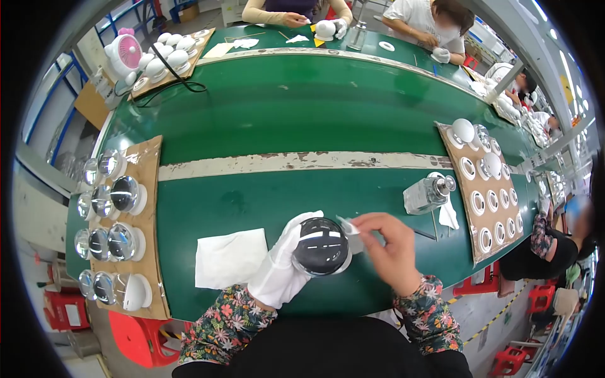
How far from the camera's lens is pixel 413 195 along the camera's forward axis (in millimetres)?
356

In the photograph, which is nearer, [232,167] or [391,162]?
[232,167]

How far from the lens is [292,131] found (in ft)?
3.965

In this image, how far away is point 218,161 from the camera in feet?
1.216

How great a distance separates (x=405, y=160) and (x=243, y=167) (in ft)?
1.221

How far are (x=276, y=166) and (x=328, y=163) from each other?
108 millimetres

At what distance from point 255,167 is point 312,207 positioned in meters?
0.139

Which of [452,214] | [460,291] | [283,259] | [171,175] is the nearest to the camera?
[283,259]

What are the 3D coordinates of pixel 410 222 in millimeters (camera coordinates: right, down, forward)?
(214, 58, 392)

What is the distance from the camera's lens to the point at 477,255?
0.369 m

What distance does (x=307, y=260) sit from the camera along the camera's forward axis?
0.228m

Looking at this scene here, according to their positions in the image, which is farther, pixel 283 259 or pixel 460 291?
pixel 460 291

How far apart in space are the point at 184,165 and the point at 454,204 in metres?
0.672

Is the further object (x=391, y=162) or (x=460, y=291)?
(x=460, y=291)

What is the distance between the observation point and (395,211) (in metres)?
0.394

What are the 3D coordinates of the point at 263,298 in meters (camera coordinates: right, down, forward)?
(-0.066, 0.133, 0.223)

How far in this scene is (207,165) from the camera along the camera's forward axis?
0.363m

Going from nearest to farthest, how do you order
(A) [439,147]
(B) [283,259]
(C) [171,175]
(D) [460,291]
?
(B) [283,259] < (C) [171,175] < (A) [439,147] < (D) [460,291]

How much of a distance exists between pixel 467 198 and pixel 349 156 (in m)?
0.362

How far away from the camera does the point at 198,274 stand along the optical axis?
0.969 ft

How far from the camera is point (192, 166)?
14.18 inches

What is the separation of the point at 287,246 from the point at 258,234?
135 mm

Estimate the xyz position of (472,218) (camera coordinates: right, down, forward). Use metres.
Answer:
(0.438, 0.061, 0.400)
